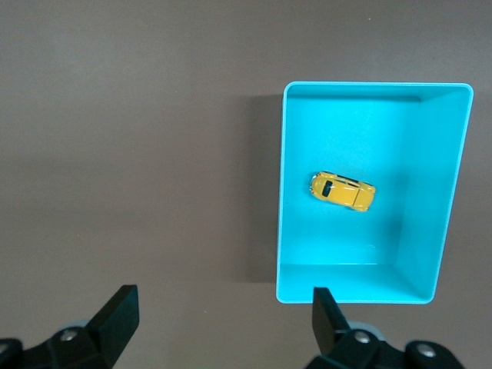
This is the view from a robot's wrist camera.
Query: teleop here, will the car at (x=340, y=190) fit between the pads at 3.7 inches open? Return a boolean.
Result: True
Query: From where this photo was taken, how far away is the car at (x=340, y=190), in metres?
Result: The depth is 0.475 metres.
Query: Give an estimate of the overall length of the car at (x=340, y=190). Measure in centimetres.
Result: I'd put the car at (x=340, y=190) at 10.2 centimetres.
